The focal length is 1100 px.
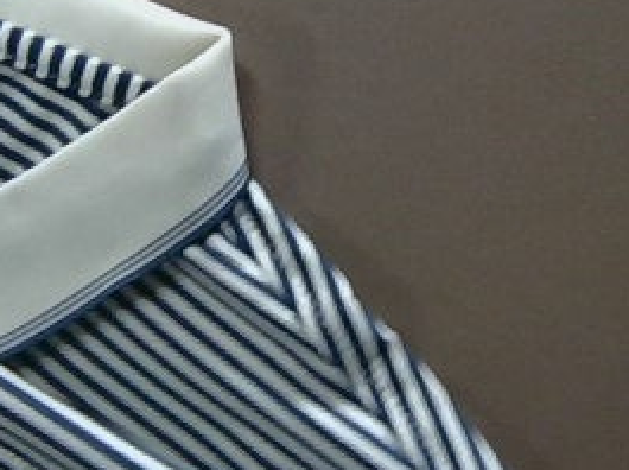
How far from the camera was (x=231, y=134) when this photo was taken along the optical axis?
29.4cm

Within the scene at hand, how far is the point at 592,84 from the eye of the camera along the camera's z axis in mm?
290

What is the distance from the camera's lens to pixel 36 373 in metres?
0.30

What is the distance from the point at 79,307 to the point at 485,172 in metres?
0.11

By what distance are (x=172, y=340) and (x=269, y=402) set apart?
3.0 cm

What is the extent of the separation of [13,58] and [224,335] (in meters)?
0.10

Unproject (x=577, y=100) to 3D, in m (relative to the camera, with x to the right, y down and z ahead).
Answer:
(0.071, -0.036, 0.291)

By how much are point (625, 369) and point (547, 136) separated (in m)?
0.06

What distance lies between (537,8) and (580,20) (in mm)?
12

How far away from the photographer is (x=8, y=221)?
0.29 m

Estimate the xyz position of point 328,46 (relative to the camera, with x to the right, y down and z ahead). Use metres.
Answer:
(0.004, -0.052, 0.299)

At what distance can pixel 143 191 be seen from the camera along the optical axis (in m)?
0.29

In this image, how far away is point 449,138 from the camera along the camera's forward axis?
0.972ft

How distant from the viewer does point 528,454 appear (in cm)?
29.7

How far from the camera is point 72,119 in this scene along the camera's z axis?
29.8cm

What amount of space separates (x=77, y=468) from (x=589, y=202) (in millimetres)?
148

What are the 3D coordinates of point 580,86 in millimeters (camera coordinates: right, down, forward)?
(71, -40, 291)

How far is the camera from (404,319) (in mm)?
300
